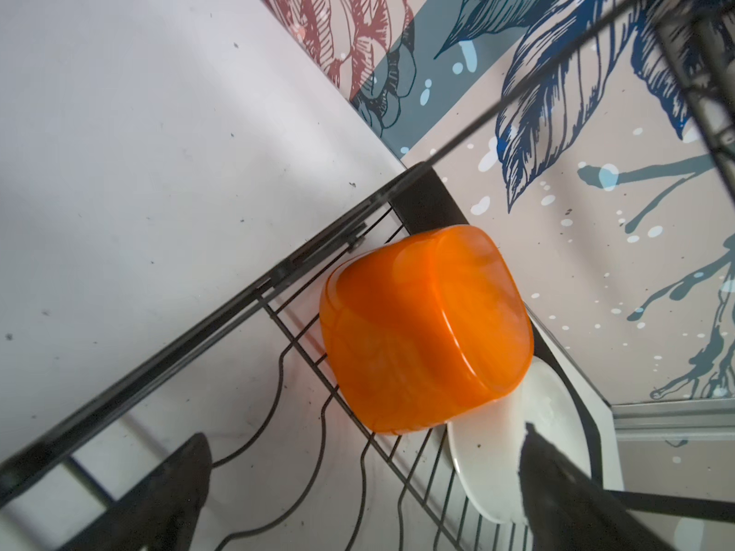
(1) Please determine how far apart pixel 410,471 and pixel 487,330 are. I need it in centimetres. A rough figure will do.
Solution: Approx. 11 centimeters
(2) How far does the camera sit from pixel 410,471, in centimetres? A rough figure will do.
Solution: Approx. 21 centimeters
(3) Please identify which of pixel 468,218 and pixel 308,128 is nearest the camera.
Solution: Pixel 308,128
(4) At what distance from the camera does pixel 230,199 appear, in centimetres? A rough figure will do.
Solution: Approx. 20 centimeters
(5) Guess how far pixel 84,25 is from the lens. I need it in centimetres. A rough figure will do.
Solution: Approx. 18 centimeters
